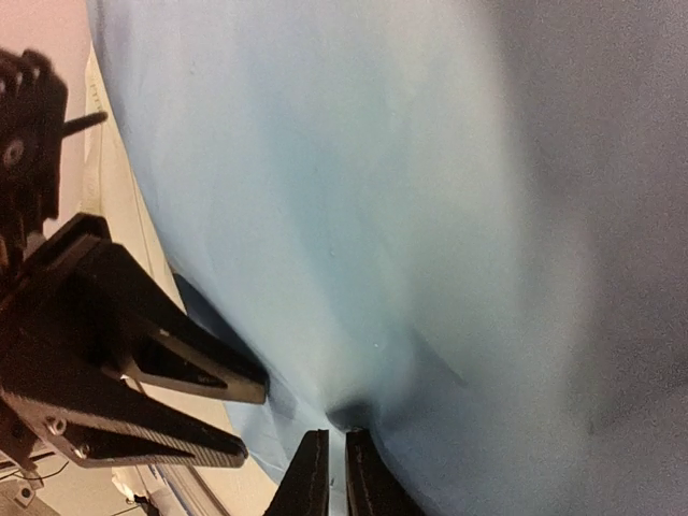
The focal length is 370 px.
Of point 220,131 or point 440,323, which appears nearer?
point 440,323

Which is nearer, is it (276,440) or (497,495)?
(497,495)

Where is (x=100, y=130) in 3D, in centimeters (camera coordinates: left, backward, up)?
(26.0, -33.5, 14.1)

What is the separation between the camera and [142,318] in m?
0.114

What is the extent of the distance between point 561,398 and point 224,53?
0.132m

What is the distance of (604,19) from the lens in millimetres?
37

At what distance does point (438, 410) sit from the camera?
0.071m

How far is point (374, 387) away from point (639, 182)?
0.070m

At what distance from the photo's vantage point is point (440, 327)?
0.068 m

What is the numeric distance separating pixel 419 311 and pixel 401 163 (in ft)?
0.094

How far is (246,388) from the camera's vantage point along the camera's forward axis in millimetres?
124

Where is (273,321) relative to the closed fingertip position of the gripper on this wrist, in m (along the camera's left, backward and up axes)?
(0.022, -0.019, 0.032)

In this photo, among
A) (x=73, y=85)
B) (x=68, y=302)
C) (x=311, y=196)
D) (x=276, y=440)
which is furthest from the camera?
(x=73, y=85)

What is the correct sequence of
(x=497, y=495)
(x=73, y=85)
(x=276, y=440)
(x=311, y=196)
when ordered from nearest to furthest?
(x=497, y=495)
(x=311, y=196)
(x=276, y=440)
(x=73, y=85)

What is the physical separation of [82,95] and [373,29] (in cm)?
60.5

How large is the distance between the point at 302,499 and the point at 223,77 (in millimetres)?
121

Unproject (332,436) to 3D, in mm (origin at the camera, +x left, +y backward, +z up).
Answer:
(1, -102, -53)

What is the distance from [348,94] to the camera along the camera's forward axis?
73 mm

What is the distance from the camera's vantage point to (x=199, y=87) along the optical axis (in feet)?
0.408

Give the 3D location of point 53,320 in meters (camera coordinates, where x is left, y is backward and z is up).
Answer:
(0.099, -0.102, -0.022)

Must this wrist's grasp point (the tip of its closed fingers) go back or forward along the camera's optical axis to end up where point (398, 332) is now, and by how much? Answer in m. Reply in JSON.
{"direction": "back", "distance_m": 0.018}

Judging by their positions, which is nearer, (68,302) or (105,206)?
(68,302)

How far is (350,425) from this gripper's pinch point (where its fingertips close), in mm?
6

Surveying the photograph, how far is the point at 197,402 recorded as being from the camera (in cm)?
19.9

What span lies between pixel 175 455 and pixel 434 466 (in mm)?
83

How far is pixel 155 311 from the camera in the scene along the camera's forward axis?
0.117 meters

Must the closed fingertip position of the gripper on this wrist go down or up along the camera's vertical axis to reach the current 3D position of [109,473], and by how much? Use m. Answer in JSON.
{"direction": "down", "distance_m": 0.449}
